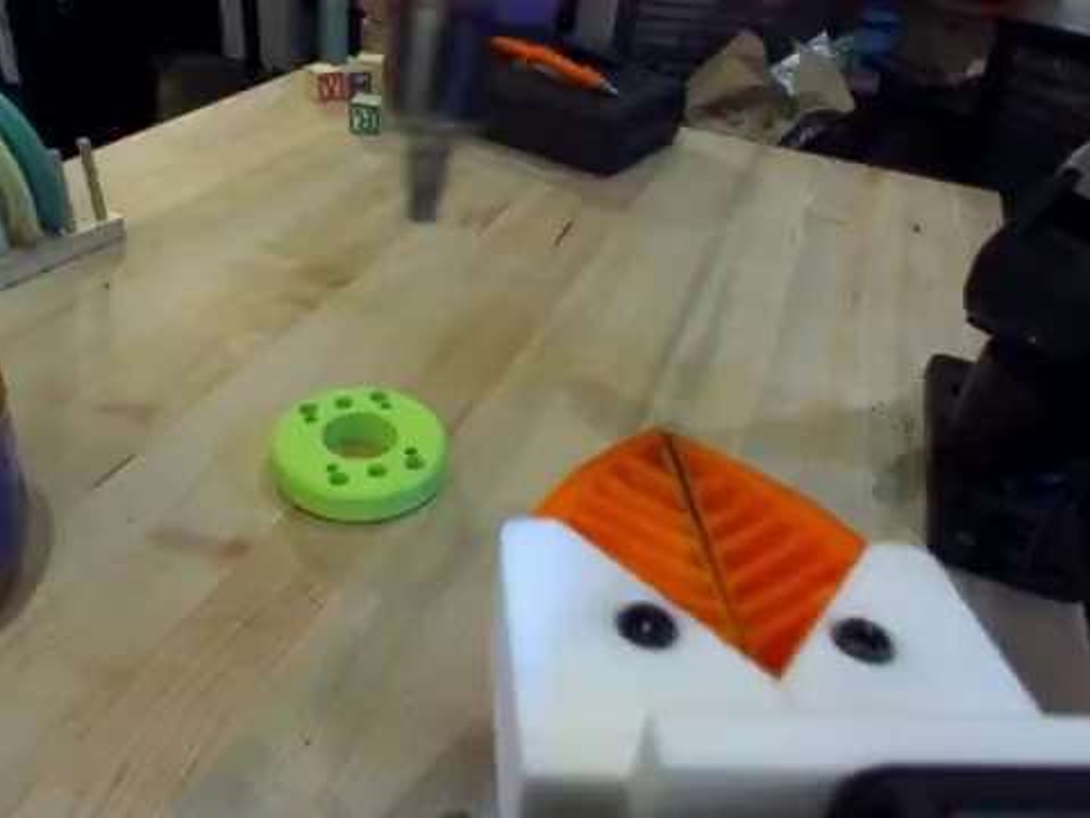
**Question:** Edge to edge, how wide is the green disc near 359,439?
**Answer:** 85 mm

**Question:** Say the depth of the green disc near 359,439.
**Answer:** 434 mm

